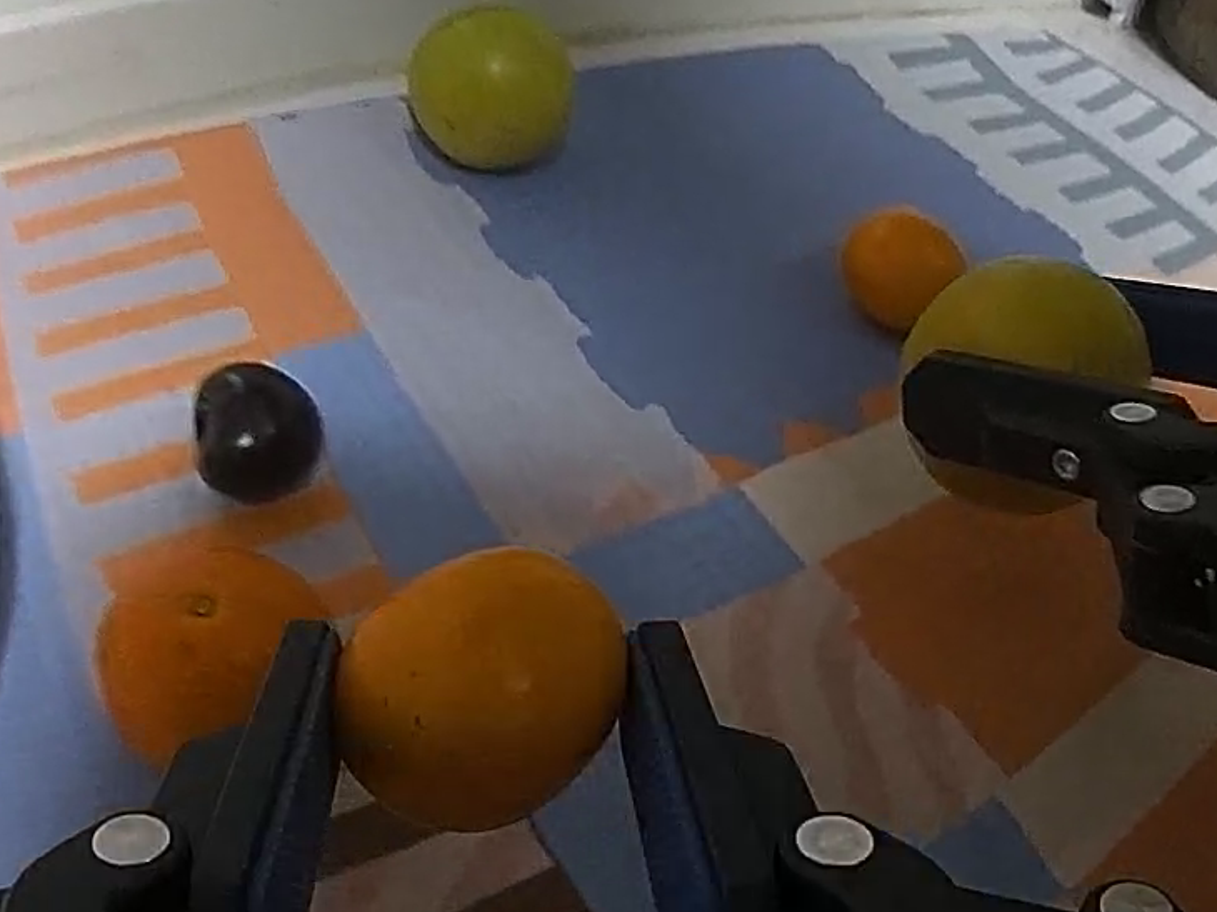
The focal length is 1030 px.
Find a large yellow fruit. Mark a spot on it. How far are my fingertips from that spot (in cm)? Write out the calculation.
Where the fingertips would meet: at (478, 656), depth ≈ 13.1 cm
Large yellow fruit: at (477, 689), depth ≈ 10.4 cm
Ahead = object depth - fingertip depth = 10.4 - 13.1 = -2.7 cm
Right of the fingertips ≈ 0.0 cm
Down from the fingertips ≈ -0.4 cm
Total distance = sqrt(ahead^2 + right^2 + down^2) = sqrt((-2.7)^2 + 0.0^2 + (-0.4)^2) = 2.7 cm
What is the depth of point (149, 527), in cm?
19.9
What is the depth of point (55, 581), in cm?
18.7
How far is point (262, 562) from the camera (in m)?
0.161
